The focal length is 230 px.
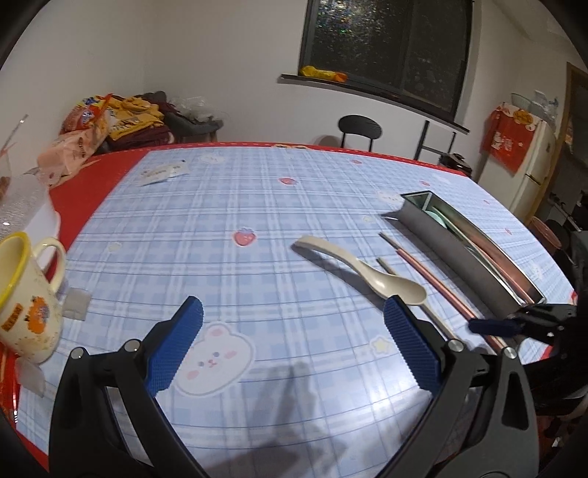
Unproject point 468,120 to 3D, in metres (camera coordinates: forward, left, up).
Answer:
(1.276, -1.448, 0.966)

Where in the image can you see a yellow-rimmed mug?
[22, 294]

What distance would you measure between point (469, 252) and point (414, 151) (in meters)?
1.506

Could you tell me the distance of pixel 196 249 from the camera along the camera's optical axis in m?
0.222

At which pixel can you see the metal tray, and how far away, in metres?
(452, 254), 0.242 metres

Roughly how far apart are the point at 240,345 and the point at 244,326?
0.017 meters

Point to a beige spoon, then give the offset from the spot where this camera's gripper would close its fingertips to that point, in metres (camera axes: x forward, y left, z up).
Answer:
(368, 272), offset (0.077, -0.071, 0.000)

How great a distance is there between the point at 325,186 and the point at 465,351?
1.114ft

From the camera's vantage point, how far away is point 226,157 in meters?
0.426

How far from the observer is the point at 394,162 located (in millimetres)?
567

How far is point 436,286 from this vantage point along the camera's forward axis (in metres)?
0.218

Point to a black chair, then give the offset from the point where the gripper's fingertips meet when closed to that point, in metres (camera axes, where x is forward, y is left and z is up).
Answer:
[360,129], offset (0.936, -0.352, 0.599)

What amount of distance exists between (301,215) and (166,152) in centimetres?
36.9

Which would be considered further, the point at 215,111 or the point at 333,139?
the point at 333,139

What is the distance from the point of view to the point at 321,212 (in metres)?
0.307

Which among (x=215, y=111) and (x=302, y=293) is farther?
(x=215, y=111)

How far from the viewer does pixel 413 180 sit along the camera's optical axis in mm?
480

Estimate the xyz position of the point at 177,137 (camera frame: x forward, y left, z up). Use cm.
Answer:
(77.4, 47.7, 40.4)

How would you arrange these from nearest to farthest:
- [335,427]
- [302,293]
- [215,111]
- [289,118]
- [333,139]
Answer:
[335,427]
[302,293]
[215,111]
[289,118]
[333,139]

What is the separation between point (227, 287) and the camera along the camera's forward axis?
19.2cm

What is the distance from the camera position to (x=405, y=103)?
1.168 meters
